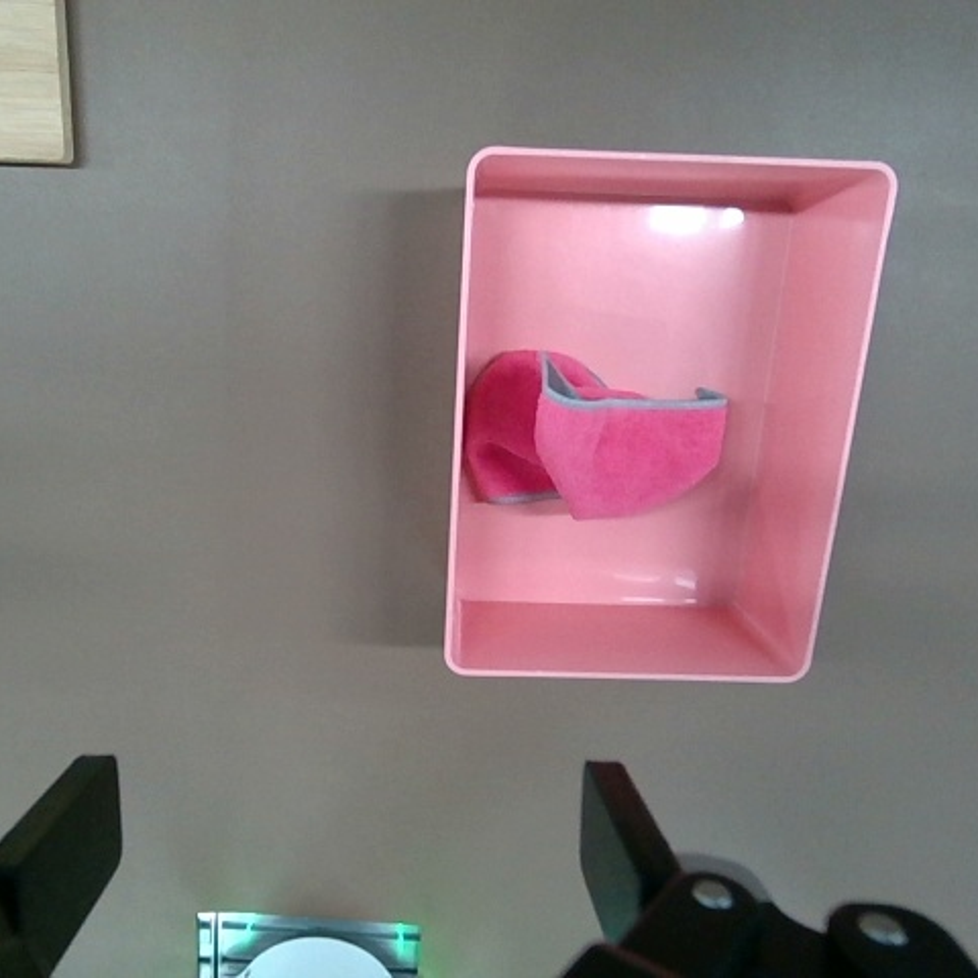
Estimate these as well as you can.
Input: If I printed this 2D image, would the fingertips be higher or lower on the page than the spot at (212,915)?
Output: higher
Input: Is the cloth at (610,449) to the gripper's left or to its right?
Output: right
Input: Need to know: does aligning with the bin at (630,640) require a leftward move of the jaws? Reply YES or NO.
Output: NO
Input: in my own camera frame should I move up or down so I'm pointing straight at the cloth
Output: up
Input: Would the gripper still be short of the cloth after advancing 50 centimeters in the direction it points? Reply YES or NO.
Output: NO
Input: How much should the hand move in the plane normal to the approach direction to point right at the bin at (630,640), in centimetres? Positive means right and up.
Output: 16.9, -8.9
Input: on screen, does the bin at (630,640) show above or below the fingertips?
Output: above
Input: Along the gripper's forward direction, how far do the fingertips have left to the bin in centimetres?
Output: 37.9
